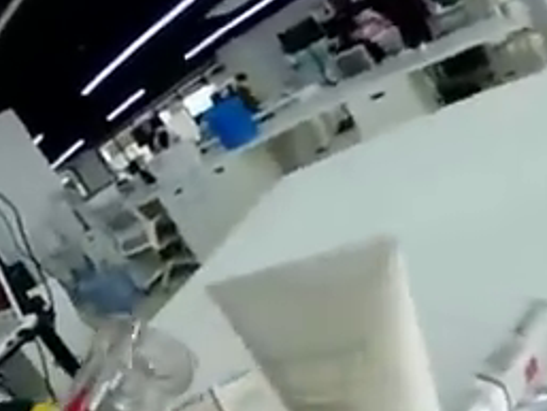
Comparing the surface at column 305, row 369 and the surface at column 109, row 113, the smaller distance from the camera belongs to the surface at column 305, row 369.
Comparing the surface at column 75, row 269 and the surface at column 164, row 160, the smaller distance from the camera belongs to the surface at column 164, row 160.
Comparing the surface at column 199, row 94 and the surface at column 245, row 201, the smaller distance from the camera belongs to the surface at column 245, row 201.
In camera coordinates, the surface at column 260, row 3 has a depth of 5.52 meters.
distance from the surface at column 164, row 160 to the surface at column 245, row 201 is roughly 0.73 meters
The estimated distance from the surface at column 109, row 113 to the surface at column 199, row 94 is 1.23 meters.
